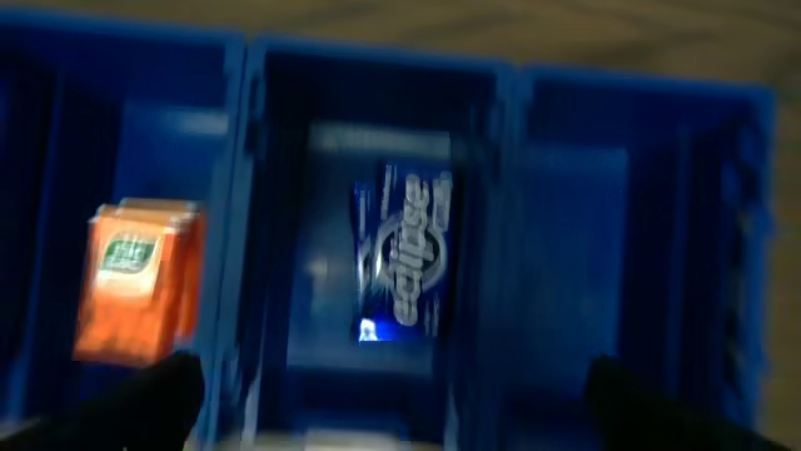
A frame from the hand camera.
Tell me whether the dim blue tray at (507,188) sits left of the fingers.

No

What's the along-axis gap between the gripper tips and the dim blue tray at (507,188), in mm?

65 millimeters

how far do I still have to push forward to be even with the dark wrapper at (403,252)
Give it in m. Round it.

0.08 meters

